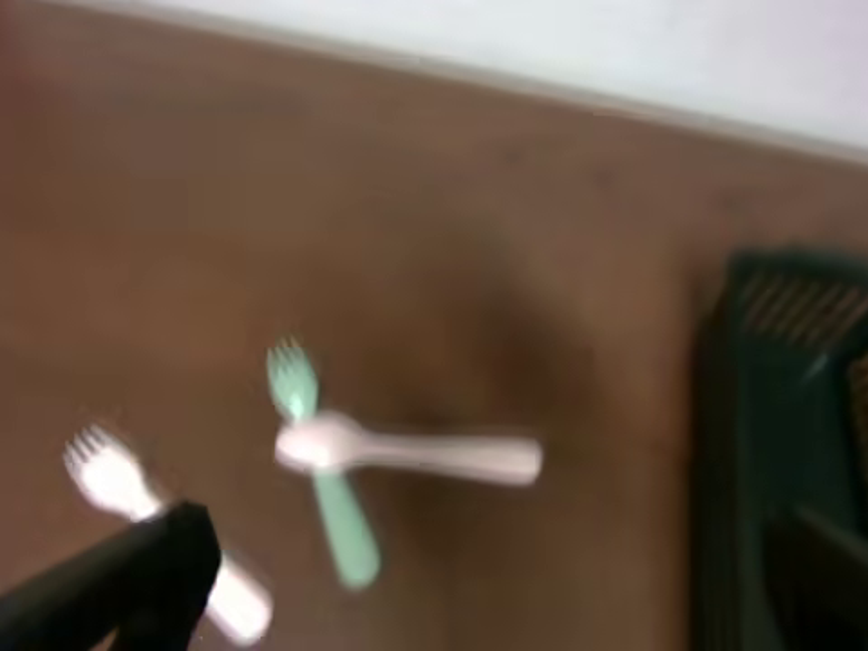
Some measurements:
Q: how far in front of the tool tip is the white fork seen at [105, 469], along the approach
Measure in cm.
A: 19.2 cm in the pointing direction.
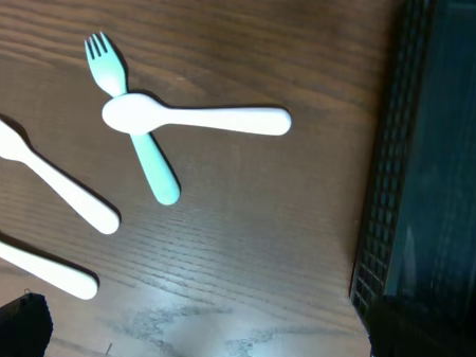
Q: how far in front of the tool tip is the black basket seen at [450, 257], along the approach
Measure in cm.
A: 16.2 cm in the pointing direction.
